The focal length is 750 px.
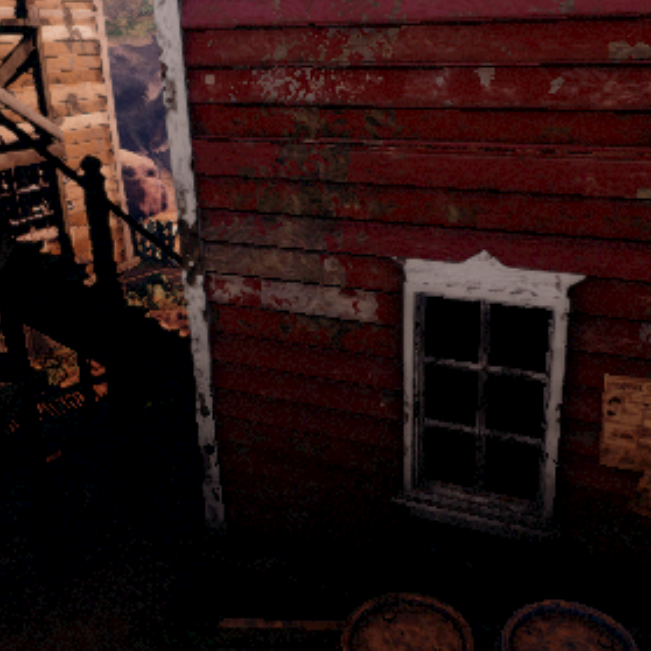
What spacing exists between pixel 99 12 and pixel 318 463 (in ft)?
31.0

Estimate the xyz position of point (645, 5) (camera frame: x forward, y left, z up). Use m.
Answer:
(3.35, -1.49, 1.49)

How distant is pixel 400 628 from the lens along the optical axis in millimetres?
3520

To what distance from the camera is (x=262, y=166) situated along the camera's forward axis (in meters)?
4.51

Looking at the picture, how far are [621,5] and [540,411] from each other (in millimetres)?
2683

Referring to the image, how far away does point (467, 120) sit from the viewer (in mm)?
3904

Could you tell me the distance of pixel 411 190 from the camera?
4.17 metres

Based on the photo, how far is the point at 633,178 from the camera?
3635 mm

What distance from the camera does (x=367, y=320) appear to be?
15.0 feet

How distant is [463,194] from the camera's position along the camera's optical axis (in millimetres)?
4054

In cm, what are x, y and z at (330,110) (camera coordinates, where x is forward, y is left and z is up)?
(422, -4, 124)

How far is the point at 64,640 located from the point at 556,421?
446cm

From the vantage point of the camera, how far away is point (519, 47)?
3657 mm

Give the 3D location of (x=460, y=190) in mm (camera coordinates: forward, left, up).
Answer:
(4046, -753, 752)

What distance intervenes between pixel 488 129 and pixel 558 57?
495mm

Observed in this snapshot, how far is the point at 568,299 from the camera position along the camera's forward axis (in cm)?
396
